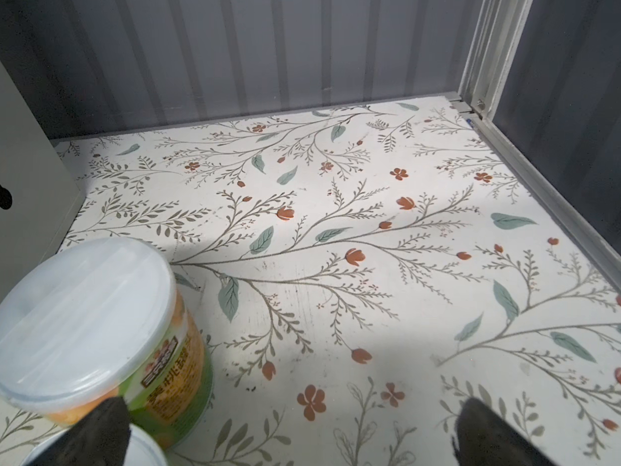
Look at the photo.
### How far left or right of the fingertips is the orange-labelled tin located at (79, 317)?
I'd say 8.7 centimeters left.

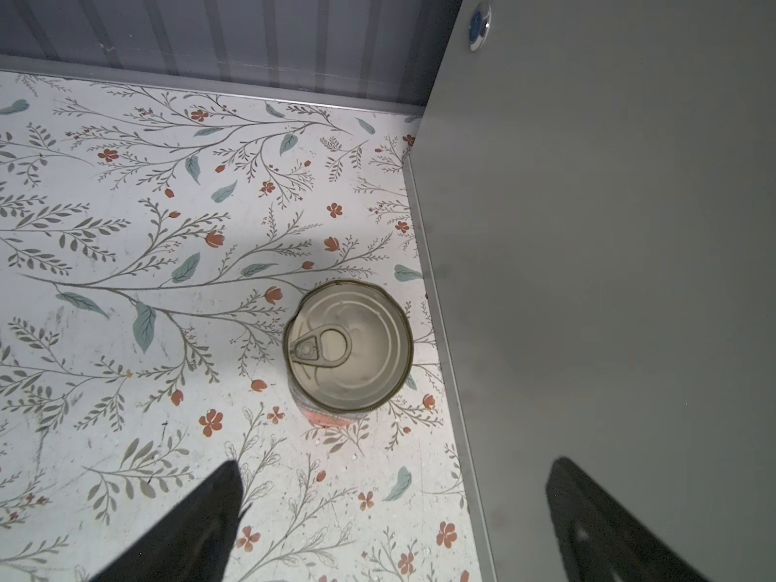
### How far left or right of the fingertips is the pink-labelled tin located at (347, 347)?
I'd say 2.5 centimeters left.

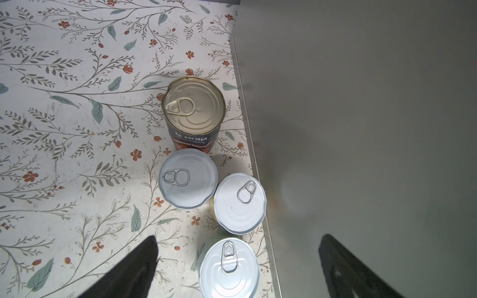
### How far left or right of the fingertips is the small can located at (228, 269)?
I'd say 1.1 centimeters left.

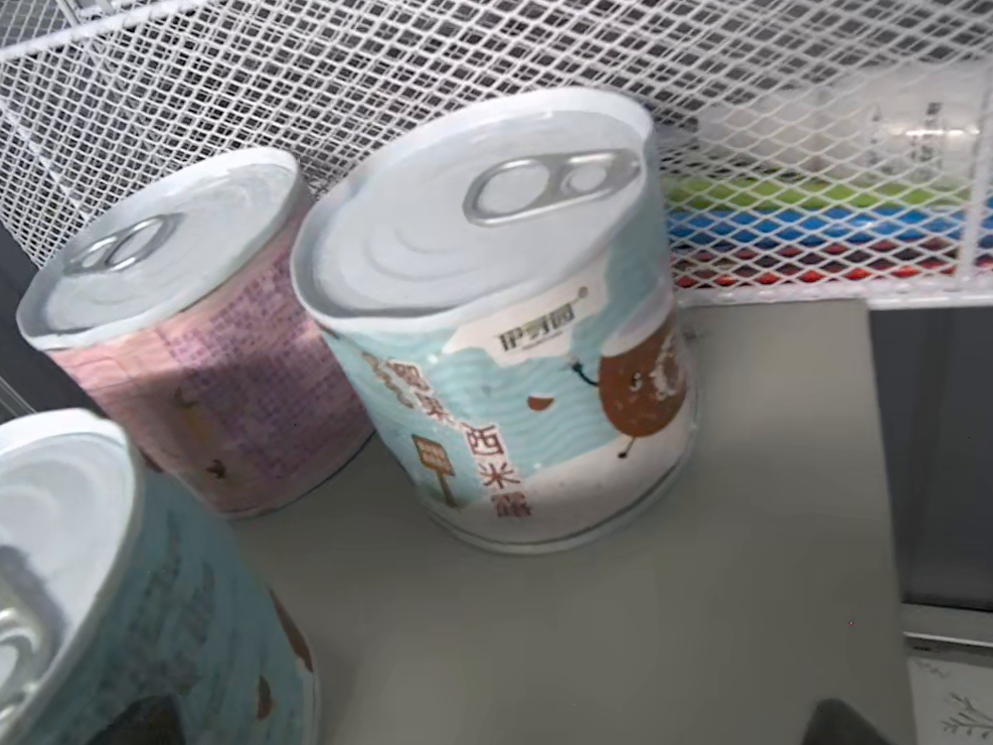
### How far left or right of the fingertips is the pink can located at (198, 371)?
I'd say 6.3 centimeters left.

